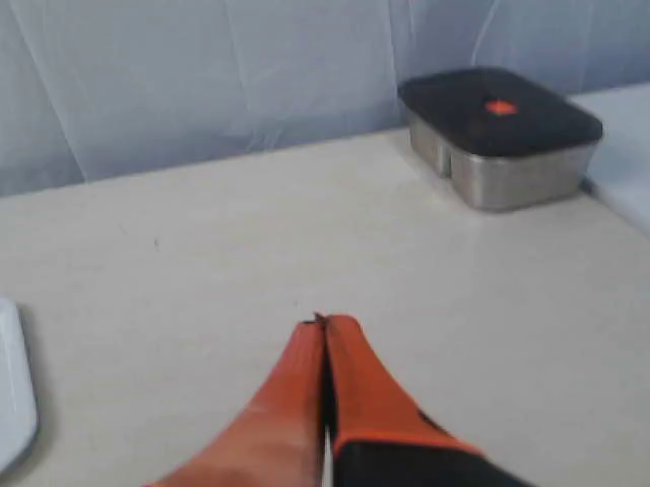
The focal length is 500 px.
- camera-to-black lid at 500,132 distance: 20.6 inches.
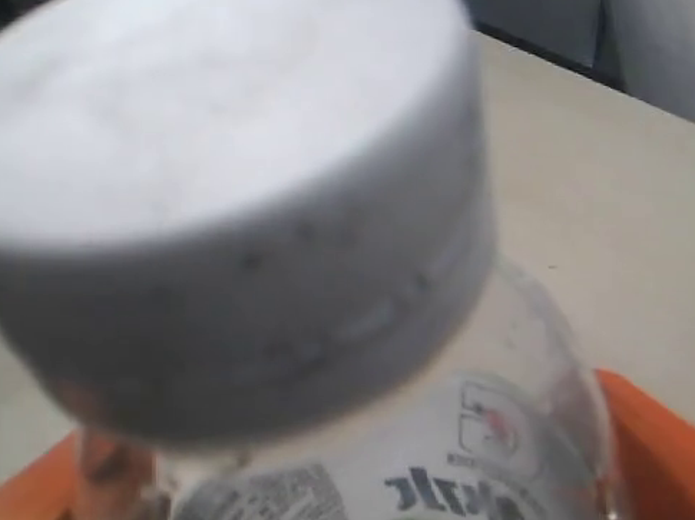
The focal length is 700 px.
- camera-to-surface at 76,467 distance: 3.6 inches.
